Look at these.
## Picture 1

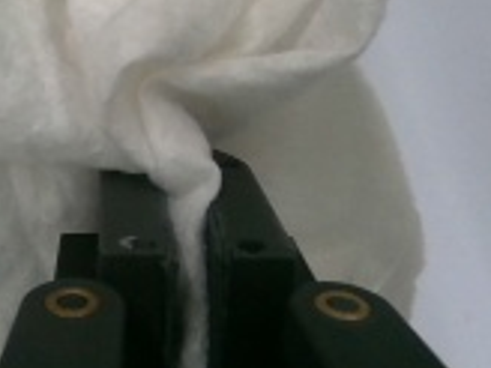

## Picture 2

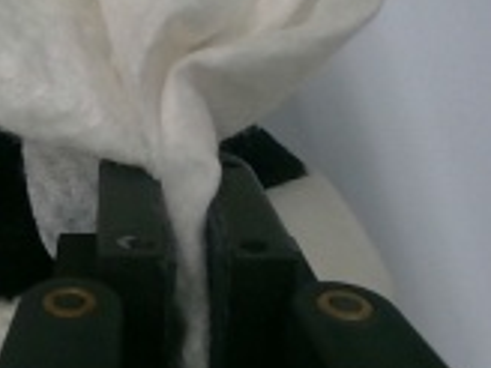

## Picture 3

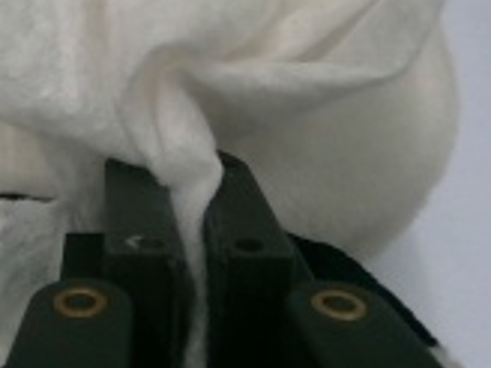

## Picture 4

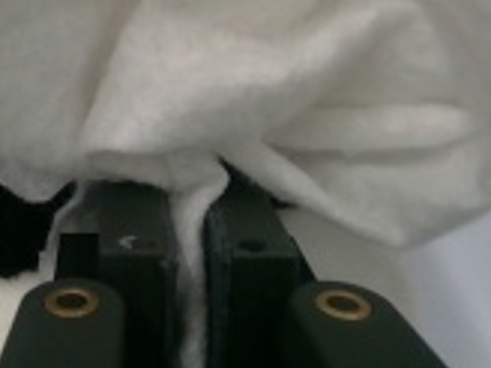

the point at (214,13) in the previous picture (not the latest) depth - 9.9cm
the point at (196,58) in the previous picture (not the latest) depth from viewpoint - 9.9cm
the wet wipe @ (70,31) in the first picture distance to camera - 11.7cm
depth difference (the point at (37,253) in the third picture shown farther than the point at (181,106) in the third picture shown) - 2.2cm
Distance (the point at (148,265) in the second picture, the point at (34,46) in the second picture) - 4.0cm
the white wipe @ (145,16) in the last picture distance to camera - 8.6cm
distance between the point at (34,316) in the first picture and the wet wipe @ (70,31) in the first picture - 6.6cm
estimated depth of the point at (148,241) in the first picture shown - 8.1cm
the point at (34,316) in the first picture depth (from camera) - 6.7cm
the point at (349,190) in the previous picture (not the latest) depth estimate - 13.9cm
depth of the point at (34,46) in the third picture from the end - 9.4cm
